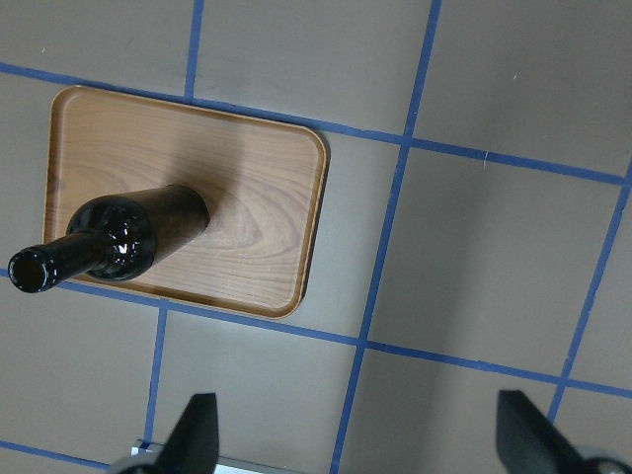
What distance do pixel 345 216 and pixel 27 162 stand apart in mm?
370

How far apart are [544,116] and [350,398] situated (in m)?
0.390

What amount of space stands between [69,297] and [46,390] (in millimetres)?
134

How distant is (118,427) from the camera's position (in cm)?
58.7

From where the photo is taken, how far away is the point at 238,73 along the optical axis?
0.491 m

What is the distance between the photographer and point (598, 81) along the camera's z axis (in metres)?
0.471

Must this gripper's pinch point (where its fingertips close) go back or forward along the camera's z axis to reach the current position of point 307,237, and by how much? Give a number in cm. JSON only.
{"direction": "forward", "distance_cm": 36.0}

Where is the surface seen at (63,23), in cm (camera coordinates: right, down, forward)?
(-27.7, -23.0, 49.0)

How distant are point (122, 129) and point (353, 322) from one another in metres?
0.341

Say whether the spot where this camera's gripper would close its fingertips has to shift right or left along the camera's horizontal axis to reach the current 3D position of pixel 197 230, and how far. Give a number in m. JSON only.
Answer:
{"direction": "left", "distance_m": 0.144}

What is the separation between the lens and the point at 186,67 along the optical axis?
49.2 centimetres

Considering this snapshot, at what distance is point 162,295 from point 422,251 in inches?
12.20

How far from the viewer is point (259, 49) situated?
484 mm

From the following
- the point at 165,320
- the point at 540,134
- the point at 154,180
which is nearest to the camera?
the point at 540,134

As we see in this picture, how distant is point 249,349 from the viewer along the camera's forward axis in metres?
0.554

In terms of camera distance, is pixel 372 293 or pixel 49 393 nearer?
pixel 372 293

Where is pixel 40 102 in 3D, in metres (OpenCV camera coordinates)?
(-0.312, -0.150, 0.508)

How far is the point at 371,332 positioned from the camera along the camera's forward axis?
0.540 meters

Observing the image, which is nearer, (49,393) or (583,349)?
(583,349)

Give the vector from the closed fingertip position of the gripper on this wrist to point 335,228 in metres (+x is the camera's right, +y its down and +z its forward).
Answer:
(0.005, -0.067, 0.358)

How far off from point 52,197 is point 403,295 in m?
0.421

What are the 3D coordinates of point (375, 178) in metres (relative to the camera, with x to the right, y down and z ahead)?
(0.061, -0.064, 0.504)

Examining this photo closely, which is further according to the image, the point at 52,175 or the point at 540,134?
the point at 52,175

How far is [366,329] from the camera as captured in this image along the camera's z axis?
0.540 m

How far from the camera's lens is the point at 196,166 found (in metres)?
0.512

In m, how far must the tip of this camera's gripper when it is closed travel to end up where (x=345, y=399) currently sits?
0.425

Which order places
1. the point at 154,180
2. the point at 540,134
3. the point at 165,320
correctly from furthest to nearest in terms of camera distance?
1. the point at 165,320
2. the point at 154,180
3. the point at 540,134
